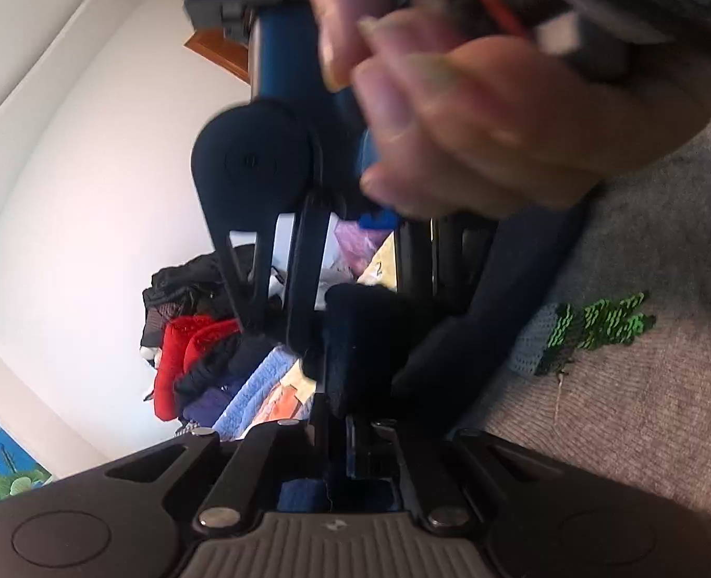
Q1. Estimate how far from the lens the point at x=639, y=243 is.
A1. 0.11 m

Q2. Find the distance between the point at x=168, y=299 and the point at x=103, y=255.
A2. 0.86 m

Q3. Length of the straight line joining the point at x=40, y=245 and the point at x=191, y=216?
A3. 1.21 m

Q4. Guess how far the point at x=191, y=216 is from the lens.
A4. 2.17 m

Q5. How far away from the viewer does the point at x=168, y=299 sit?
A5. 1.72 m

Q6. Camera distance of the point at x=322, y=163?
A6. 0.14 m

Q7. Compute the depth of the point at x=133, y=492 in camera coordinates.
A7. 0.06 m

